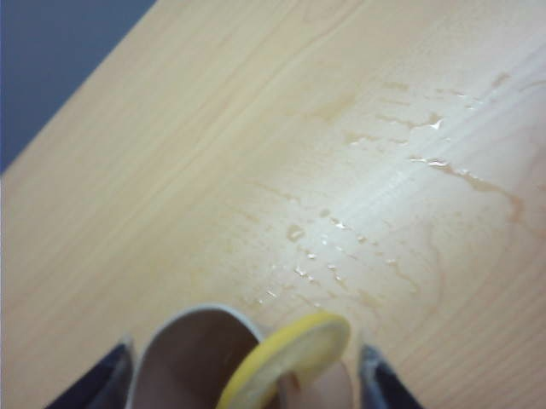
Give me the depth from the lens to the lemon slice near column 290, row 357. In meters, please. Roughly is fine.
0.12 meters.
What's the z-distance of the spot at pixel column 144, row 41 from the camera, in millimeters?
410 millimeters.
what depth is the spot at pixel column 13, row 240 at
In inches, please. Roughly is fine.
16 inches.
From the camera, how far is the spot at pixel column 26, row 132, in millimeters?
455 millimeters.
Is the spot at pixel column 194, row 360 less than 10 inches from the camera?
Yes.
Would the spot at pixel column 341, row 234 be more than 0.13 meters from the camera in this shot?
Yes.
